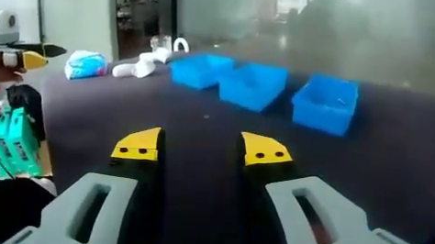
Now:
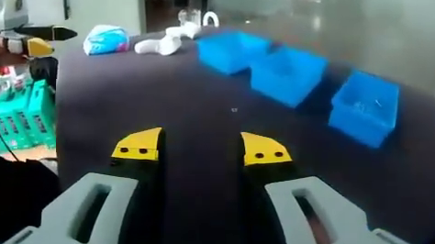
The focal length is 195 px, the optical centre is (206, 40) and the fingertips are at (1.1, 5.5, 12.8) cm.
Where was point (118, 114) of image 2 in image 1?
[104, 128]
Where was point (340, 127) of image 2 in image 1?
[303, 123]
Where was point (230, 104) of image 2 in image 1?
[203, 112]
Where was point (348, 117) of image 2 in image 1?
[311, 113]
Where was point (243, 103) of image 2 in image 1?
[214, 111]
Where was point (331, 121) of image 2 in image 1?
[295, 118]
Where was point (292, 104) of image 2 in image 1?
[257, 108]
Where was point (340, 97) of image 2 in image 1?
[300, 97]
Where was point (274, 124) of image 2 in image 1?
[243, 125]
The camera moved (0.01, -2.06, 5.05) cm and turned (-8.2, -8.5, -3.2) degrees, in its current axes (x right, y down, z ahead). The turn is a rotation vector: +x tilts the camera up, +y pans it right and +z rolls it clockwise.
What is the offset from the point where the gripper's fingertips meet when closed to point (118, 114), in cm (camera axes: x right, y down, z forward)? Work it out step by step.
Same point in image 1: (104, 128)
Lens distortion: too large to triangulate
Depth ~ 28.5 cm
Right of the camera ~ -14.6 cm
Down from the camera ~ 12.2 cm
From the fingertips = (right, down, depth) - fingertips = (-14.6, 12.2, 28.5) - (1.1, 5.5, 12.8) = (-15.7, 6.7, 15.7) cm
Would the fingertips close on that exact spot? no
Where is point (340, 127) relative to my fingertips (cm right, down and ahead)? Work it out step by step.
Same point in image 1: (303, 123)
Lens distortion: too large to triangulate
Depth ~ 23.3 cm
Right of the camera ~ 21.3 cm
Down from the camera ~ 13.9 cm
From the fingertips = (right, down, depth) - fingertips = (21.3, 13.9, 23.3) - (1.1, 5.5, 12.8) = (20.2, 8.4, 10.5) cm
Would the fingertips close on that exact spot? no
